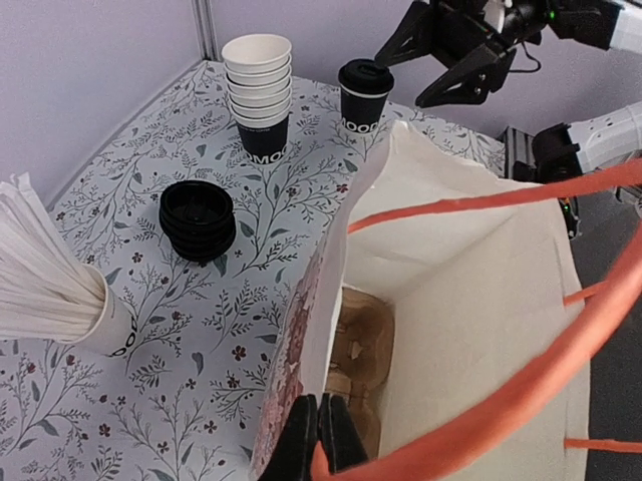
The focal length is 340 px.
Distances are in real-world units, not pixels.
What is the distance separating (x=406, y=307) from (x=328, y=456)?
0.785 ft

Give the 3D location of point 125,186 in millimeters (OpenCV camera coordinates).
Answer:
(-315, -80, 497)

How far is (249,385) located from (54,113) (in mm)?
535

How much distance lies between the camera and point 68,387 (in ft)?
1.060

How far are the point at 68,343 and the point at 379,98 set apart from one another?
0.519 metres

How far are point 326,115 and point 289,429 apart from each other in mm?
594

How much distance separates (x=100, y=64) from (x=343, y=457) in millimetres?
690

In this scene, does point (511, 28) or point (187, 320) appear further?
point (187, 320)

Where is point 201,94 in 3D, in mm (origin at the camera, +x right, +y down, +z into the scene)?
(-241, -291, 638)

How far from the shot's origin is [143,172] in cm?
51.4

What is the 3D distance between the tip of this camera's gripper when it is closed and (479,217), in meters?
0.173

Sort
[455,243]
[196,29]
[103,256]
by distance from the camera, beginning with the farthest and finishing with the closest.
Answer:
[196,29] > [103,256] > [455,243]

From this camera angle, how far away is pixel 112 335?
0.982ft

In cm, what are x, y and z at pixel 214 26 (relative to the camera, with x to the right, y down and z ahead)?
(-25.0, -50.5, 69.4)

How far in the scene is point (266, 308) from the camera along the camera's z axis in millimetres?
403

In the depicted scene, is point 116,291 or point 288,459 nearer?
point 288,459

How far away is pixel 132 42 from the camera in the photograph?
21.06 inches

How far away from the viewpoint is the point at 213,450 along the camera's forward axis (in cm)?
30.7

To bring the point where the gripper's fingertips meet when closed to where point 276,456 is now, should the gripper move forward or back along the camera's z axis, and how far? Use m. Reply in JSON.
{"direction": "back", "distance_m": 0.032}

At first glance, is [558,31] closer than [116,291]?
Yes

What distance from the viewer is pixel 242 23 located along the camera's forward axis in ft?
2.184

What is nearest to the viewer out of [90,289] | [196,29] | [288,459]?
[288,459]

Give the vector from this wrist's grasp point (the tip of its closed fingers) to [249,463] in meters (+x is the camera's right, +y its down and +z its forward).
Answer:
(-0.073, 0.190, 0.209)

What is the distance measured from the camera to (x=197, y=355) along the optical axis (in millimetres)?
365

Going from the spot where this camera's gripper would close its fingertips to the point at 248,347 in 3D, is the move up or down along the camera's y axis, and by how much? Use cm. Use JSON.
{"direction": "down", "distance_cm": 7.7}

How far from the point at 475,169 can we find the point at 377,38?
1.830 feet

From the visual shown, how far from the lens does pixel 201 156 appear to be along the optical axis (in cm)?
53.6
